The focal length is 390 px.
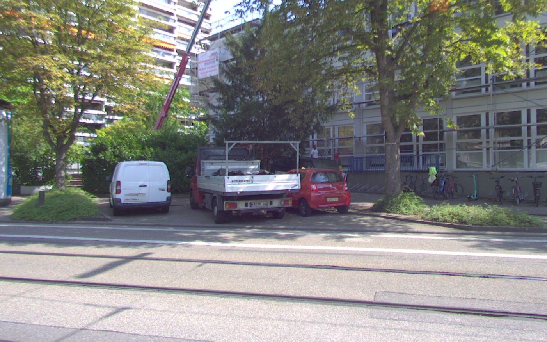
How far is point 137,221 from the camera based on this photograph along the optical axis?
11.3 metres

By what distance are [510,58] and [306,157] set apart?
9992mm

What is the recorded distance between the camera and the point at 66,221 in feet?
38.6

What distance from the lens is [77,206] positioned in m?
12.5

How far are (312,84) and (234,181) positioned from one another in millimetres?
6793

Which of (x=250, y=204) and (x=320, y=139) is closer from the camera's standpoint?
(x=250, y=204)

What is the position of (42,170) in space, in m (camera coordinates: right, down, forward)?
(-12.70, -0.05, 22.58)

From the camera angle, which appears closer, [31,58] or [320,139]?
[31,58]

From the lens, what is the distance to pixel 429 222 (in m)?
9.70

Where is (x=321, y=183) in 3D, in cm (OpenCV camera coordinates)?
(148, 37, 1180)

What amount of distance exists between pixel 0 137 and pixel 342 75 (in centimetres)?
1390

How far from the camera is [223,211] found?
10831 mm

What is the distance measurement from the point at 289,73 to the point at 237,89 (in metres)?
6.92

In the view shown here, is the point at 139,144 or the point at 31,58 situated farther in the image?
the point at 139,144

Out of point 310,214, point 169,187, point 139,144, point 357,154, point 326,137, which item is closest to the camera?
point 310,214

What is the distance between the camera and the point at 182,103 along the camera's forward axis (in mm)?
53662

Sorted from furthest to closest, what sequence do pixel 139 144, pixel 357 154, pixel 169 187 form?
pixel 357 154 → pixel 139 144 → pixel 169 187

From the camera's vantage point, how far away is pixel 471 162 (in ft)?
63.0

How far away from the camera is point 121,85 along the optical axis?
18.4 metres

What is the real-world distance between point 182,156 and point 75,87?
5379 millimetres

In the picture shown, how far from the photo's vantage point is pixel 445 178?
16670 mm

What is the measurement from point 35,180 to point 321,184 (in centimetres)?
1792

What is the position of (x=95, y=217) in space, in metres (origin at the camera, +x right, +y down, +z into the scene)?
(-5.19, 1.30, 11.95)
